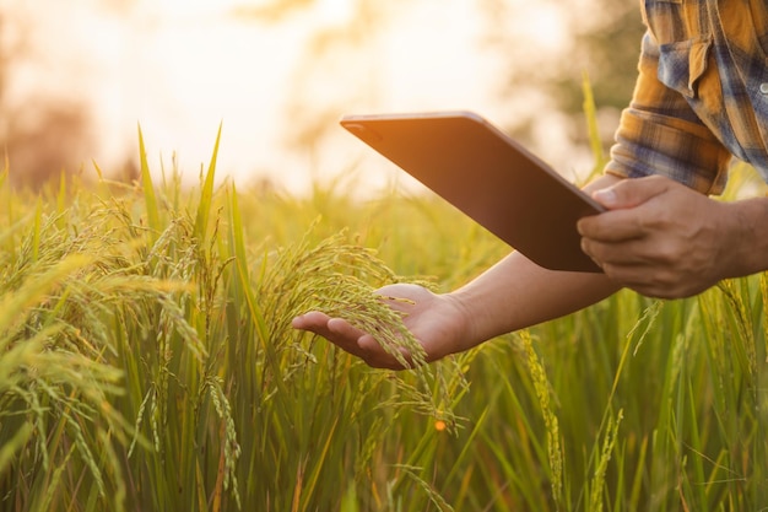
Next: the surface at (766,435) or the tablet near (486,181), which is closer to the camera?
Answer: the tablet near (486,181)
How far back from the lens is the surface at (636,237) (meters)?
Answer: 1.109 meters
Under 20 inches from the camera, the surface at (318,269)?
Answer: nope
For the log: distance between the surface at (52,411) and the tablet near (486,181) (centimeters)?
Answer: 42.1 centimeters
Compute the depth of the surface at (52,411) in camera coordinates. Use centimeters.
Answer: 114.6 centimeters
